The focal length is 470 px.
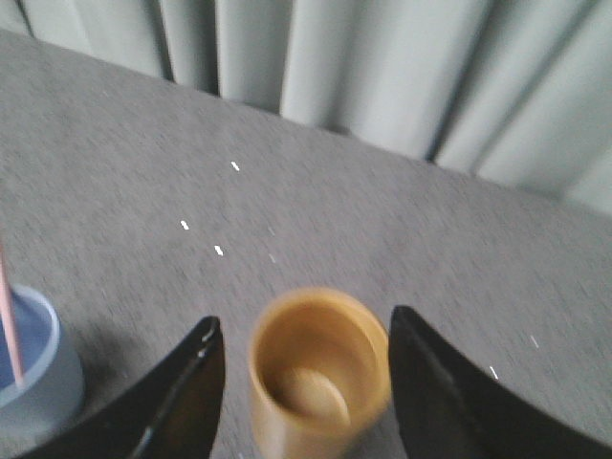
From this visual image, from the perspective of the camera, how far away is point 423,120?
1.673ft

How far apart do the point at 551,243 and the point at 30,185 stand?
530 millimetres

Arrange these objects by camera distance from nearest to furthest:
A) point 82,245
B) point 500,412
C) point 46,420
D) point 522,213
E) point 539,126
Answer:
point 500,412, point 46,420, point 82,245, point 539,126, point 522,213

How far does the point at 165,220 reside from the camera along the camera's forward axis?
1.510 feet

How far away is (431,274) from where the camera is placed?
1.475 feet

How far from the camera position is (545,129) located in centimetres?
46.9

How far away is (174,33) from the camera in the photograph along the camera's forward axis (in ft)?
1.791

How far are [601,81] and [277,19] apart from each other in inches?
12.75

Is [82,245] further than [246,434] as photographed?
Yes

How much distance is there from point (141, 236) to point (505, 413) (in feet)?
1.371

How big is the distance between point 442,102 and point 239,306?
29.2 centimetres

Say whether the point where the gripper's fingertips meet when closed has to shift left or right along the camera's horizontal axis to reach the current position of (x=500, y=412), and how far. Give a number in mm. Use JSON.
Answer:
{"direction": "right", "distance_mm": 26}

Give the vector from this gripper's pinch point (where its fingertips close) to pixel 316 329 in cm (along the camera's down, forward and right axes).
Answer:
(3.8, 18.2, 0.5)

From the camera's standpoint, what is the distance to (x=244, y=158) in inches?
20.58

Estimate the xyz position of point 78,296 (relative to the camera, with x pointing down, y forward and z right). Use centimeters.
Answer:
(6.6, 40.1, -18.9)

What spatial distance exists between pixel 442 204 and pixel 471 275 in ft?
0.295

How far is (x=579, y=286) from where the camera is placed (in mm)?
458

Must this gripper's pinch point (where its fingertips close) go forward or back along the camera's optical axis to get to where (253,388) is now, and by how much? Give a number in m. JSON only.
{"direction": "forward", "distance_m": 0.124}

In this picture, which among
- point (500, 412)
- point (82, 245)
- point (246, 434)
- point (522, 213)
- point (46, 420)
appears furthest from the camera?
point (522, 213)

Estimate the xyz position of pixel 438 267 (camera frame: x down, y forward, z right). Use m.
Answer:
(0.047, 0.456, 0.131)

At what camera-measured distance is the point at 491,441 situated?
6.2 cm

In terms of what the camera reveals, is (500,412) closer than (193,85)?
Yes

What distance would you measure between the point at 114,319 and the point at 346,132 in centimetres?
34.3

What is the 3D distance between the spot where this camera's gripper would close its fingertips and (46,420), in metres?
0.272

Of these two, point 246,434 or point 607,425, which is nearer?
point 246,434

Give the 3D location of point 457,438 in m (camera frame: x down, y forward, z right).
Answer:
(0.031, 0.067, 0.022)

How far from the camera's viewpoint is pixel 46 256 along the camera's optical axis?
423mm
